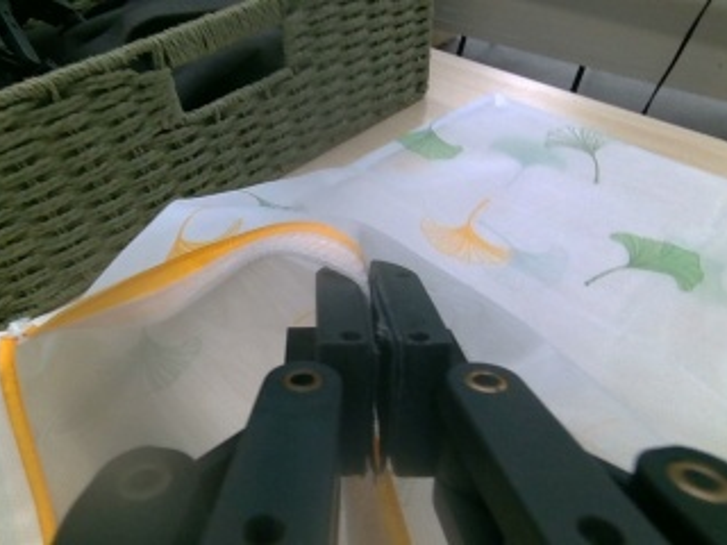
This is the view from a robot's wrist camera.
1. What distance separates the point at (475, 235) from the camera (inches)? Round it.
12in.
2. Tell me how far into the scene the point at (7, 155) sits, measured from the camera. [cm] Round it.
22cm.
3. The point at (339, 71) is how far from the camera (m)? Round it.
0.35m.
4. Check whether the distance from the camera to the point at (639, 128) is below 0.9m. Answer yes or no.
Yes.
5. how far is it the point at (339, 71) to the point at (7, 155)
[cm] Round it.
22cm.
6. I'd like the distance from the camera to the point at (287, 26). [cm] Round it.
30cm.
